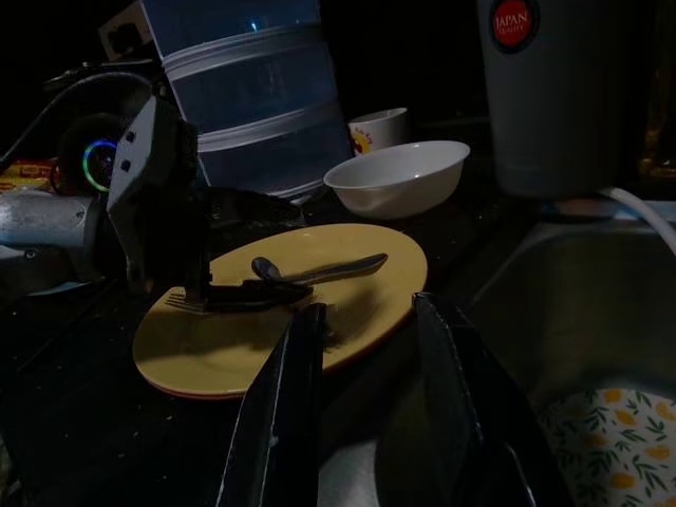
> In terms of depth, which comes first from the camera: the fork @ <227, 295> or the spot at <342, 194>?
I'd say the fork @ <227, 295>.
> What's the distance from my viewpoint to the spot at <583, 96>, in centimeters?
It's about 35.6 centimeters away.
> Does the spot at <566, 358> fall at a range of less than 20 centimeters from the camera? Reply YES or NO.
NO
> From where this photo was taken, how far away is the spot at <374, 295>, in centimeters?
It's 29.8 centimeters away.
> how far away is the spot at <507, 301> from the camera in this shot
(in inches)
It's 14.6 inches away.
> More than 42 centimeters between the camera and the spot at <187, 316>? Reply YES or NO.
NO
